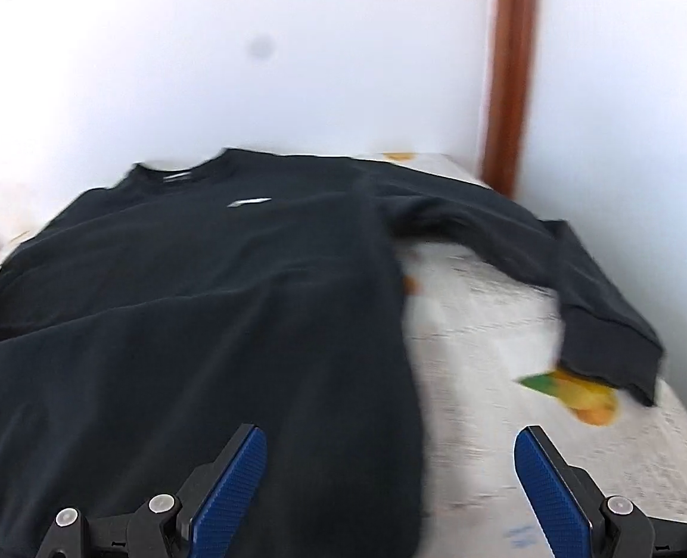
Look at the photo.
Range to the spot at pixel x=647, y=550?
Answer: The camera is 3.6 cm from the spot at pixel x=647, y=550.
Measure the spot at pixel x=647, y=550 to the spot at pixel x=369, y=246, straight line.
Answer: The distance is about 25.4 cm.
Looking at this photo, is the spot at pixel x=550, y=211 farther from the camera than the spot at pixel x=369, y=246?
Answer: yes
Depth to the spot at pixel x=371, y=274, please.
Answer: It's about 25.4 cm away.
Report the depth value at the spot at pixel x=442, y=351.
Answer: About 23.6 cm from the camera.
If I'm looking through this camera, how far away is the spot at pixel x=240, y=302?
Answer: Close to 25.2 cm.
